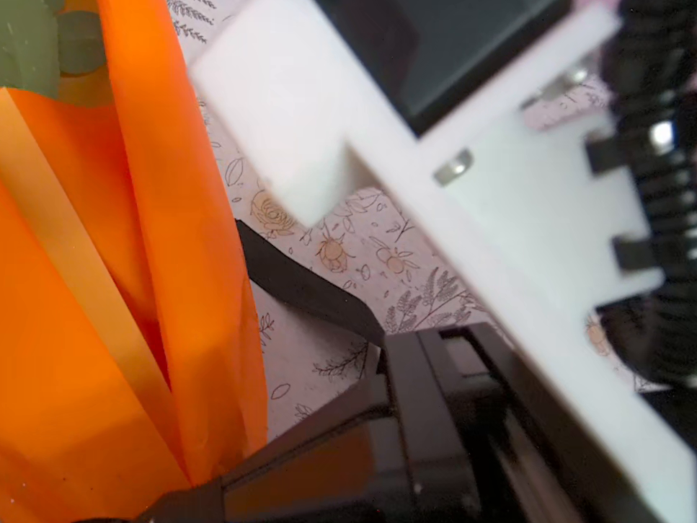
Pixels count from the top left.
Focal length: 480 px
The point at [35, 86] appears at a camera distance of 0.190 m.
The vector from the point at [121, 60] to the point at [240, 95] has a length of 0.120 m.
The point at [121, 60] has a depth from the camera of 0.162 m.
